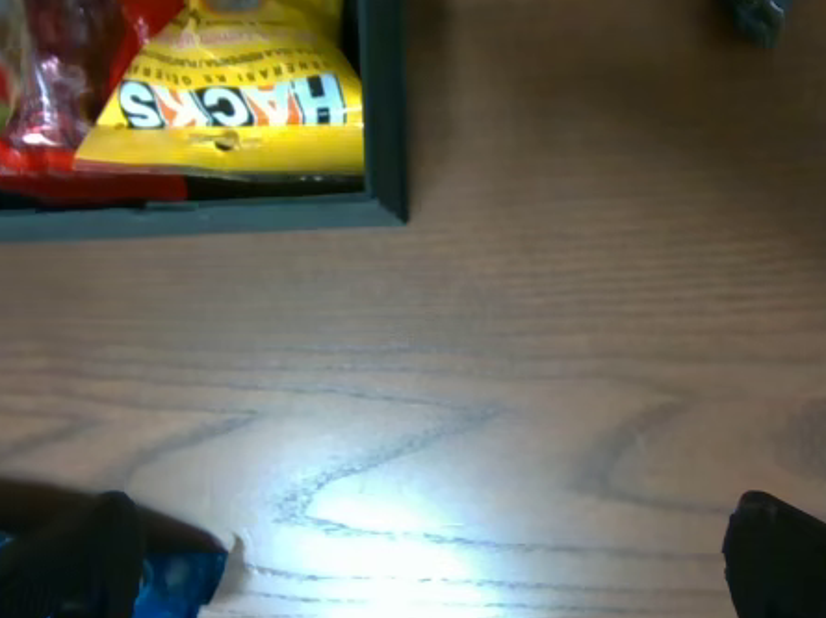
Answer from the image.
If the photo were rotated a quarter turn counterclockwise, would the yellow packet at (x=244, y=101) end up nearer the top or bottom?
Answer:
bottom
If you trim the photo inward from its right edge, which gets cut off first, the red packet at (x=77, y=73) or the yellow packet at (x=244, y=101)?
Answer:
the yellow packet
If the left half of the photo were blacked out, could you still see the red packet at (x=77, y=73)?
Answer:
no
